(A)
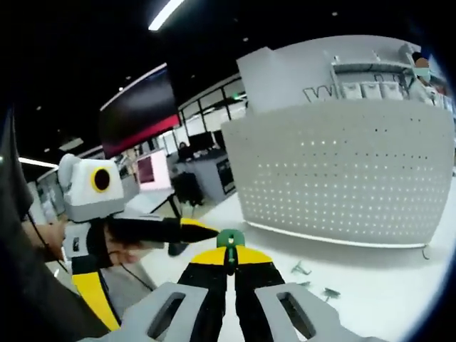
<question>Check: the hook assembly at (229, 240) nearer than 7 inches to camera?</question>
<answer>Yes</answer>
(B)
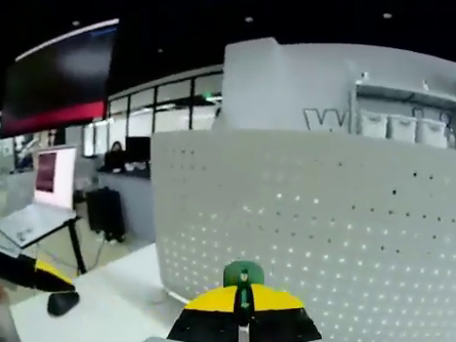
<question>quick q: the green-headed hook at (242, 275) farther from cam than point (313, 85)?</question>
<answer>No</answer>
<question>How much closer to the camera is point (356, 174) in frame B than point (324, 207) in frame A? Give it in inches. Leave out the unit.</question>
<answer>4</answer>
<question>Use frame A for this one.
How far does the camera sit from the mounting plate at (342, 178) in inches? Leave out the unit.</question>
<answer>11</answer>
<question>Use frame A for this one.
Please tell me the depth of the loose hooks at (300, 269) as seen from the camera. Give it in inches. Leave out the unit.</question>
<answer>12</answer>
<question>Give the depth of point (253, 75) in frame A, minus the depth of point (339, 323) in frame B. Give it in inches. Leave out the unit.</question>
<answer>84</answer>
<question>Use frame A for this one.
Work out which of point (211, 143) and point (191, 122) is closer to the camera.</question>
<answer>point (211, 143)</answer>
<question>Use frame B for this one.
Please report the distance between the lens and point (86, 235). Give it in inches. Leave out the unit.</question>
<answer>92</answer>
